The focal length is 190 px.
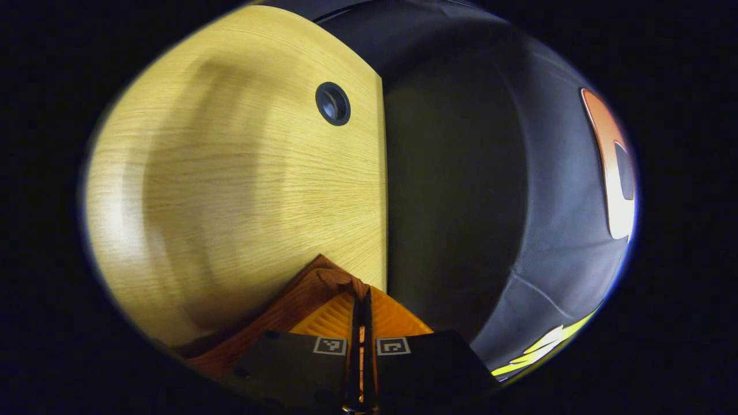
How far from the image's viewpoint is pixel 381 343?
0.200 feet

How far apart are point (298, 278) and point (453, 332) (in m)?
0.131

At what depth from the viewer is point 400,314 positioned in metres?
0.096

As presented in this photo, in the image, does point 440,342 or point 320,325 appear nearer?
point 440,342

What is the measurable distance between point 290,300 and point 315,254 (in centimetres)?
6.0

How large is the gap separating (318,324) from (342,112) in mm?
230

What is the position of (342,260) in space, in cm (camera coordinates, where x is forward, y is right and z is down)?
(21.0, -2.9, 6.4)

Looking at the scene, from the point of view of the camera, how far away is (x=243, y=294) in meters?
0.103

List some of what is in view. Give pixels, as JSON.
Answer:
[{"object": "tabletop", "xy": [230, 173]}]

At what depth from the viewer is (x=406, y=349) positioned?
5.5 cm

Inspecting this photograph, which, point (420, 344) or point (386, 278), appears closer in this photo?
point (420, 344)

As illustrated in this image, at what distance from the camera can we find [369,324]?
0.086 meters

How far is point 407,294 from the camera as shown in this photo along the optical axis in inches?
11.43

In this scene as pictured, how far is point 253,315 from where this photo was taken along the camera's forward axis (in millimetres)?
106

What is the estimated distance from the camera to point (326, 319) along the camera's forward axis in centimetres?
8.9

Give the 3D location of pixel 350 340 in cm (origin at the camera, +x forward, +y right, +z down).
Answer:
(6.9, -0.8, 7.1)

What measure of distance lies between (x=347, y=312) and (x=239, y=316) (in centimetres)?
9.0
